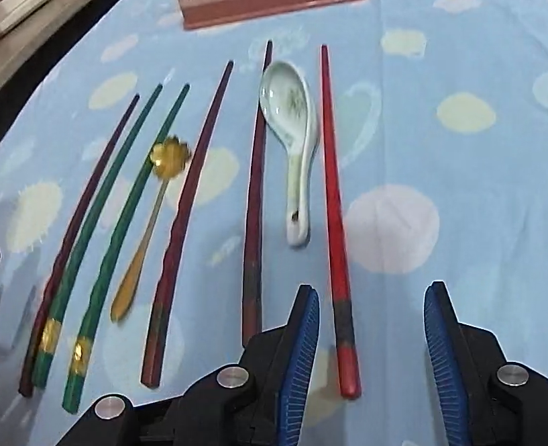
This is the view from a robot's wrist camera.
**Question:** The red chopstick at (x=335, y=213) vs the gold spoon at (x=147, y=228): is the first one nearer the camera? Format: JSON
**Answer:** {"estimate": true}

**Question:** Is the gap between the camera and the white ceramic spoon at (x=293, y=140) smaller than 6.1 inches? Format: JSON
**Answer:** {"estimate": false}

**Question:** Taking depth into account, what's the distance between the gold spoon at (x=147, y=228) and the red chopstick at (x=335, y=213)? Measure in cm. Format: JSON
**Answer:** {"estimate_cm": 10.9}

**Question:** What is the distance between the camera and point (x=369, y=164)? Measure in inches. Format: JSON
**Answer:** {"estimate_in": 8.3}

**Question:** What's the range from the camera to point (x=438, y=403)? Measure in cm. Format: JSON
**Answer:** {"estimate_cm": 13.5}

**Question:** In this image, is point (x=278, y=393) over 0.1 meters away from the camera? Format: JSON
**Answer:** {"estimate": false}

